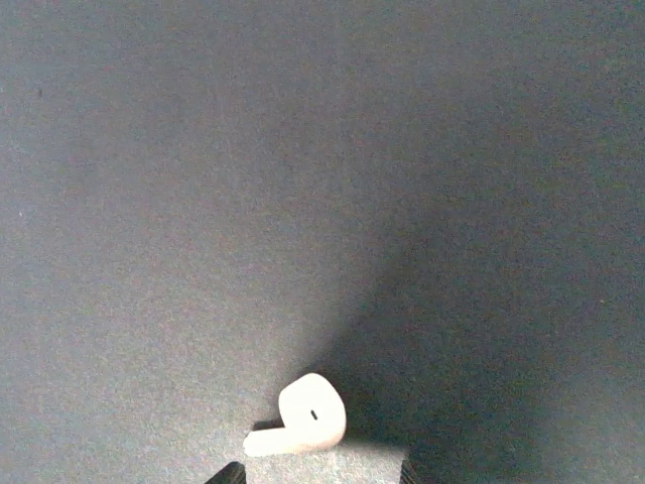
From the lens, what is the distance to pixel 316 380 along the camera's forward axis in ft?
0.367

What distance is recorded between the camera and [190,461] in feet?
0.416

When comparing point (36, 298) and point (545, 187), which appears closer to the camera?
point (545, 187)

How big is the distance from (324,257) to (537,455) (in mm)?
69

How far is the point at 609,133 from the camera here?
97 mm

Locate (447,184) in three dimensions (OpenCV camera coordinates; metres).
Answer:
(0.030, -0.014, 0.106)

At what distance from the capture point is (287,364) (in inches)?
4.66

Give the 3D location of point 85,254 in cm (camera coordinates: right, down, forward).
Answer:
(-7.5, 0.4, 13.5)

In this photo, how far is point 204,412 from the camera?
12.5 cm

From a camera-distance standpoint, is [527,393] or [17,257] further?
[17,257]

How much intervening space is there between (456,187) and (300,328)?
0.054 metres

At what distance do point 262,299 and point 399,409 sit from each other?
0.046 metres

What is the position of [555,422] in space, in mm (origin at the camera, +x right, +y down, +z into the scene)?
(54, 42, 101)

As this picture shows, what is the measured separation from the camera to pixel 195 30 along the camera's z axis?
12.3 cm

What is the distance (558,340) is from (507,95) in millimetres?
58

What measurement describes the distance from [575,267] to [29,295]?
161mm

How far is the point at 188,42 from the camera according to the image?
12.4 cm

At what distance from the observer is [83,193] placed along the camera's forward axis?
13.5 cm

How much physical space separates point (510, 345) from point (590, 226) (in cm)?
3.2

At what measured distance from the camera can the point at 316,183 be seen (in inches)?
4.52

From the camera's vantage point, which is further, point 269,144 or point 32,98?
point 32,98
